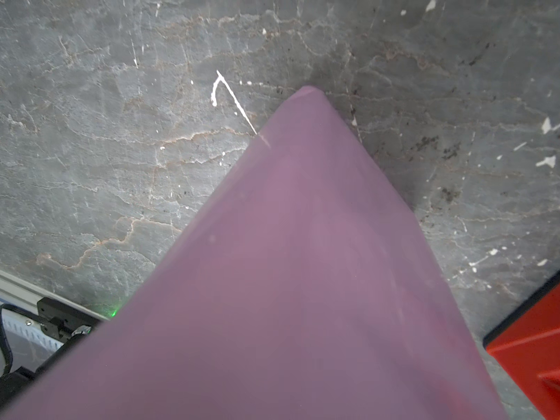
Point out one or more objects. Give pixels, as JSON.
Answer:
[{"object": "paper", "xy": [299, 272]}]

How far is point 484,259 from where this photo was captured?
20.6 centimetres

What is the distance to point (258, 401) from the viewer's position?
0.06m

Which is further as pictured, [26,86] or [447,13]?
[26,86]

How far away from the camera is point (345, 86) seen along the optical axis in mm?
180

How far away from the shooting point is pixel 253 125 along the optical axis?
0.667 feet

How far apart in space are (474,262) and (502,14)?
0.17 meters

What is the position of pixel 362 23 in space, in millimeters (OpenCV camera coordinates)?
(57, -121, 165)

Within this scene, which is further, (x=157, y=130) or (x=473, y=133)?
(x=157, y=130)

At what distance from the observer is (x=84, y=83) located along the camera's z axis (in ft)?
0.71

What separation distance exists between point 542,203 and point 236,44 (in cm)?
26.2

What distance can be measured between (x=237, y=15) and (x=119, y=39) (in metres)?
0.11

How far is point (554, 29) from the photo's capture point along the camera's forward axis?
14.9cm

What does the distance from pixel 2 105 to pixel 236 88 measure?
0.851 feet

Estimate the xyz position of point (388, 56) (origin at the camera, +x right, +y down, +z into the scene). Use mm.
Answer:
(77, -102, 169)

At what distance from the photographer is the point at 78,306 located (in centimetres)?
33.8

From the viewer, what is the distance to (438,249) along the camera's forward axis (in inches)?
8.31

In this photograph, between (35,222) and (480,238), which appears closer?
(480,238)
